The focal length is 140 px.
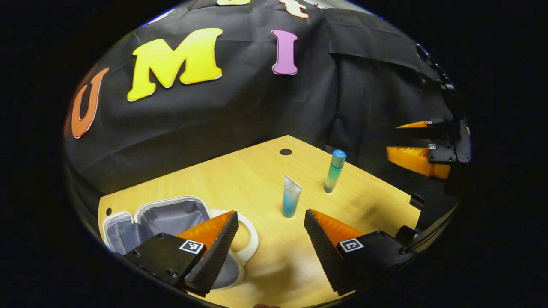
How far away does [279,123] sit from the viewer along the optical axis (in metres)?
0.604

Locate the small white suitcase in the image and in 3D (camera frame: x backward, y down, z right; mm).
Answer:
(171,214), at (-232, 163, -250)

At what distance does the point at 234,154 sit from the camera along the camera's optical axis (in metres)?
0.522

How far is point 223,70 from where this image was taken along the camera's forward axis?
14.04 inches

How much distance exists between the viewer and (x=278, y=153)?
53.4 cm

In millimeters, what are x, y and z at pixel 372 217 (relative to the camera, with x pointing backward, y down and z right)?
(-245, 181, 254)

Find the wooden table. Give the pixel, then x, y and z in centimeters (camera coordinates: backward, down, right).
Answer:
(239, 179), at (-39.6, 8.4, -10.2)

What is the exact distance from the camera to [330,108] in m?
0.679

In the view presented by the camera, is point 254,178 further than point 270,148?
No

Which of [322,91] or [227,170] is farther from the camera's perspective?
[322,91]

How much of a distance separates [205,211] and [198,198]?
0.035 meters

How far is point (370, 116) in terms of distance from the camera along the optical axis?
0.621 metres

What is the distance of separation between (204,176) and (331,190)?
1.289 feet

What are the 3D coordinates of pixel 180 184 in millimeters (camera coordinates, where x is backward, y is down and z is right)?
(-359, 106, -305)

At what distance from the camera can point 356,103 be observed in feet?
1.984

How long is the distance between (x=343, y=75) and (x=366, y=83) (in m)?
0.157

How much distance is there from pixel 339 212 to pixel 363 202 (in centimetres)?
9.0

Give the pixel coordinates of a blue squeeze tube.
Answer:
(291,196)

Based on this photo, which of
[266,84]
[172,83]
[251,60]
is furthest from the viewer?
[266,84]

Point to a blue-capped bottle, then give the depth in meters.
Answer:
[334,171], 0.298 meters

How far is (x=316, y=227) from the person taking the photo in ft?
0.325
